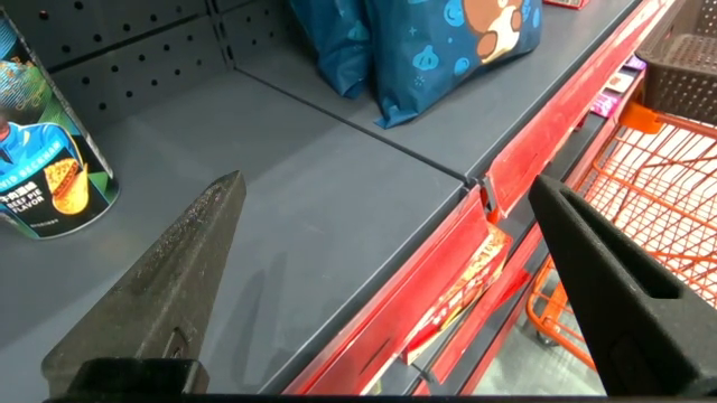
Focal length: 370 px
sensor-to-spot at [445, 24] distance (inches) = 10
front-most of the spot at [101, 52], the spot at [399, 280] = spot at [399, 280]
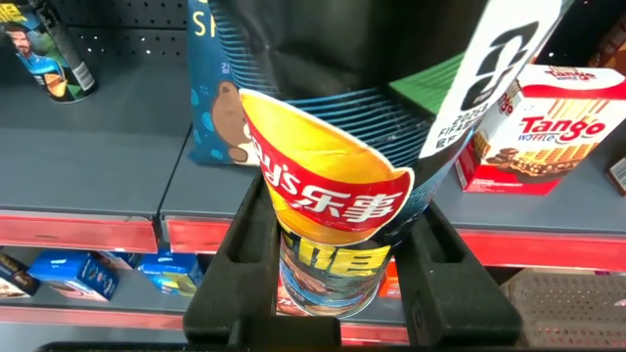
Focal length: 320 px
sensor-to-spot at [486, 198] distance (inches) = 14
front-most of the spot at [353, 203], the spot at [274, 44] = spot at [274, 44]
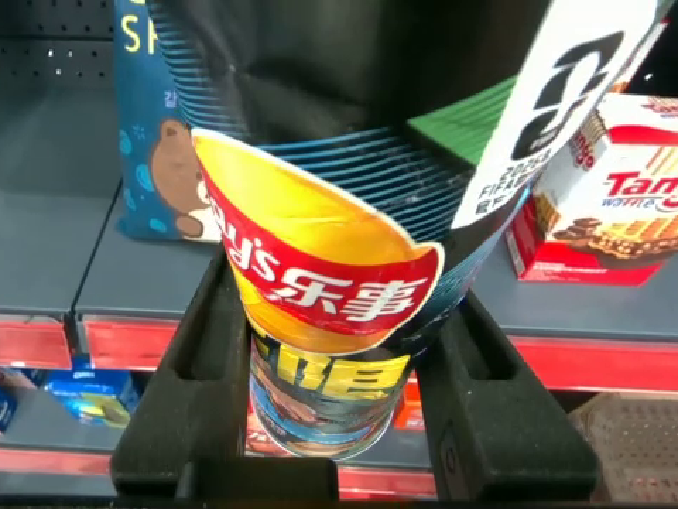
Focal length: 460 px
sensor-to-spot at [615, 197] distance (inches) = 12
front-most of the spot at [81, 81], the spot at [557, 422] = spot at [557, 422]
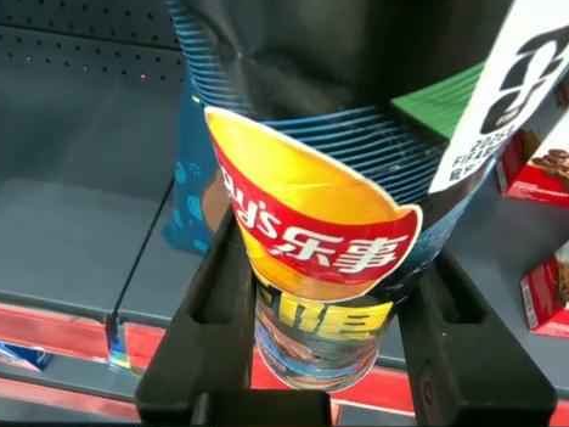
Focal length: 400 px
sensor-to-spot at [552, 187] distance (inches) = 14
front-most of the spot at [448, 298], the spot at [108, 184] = spot at [448, 298]
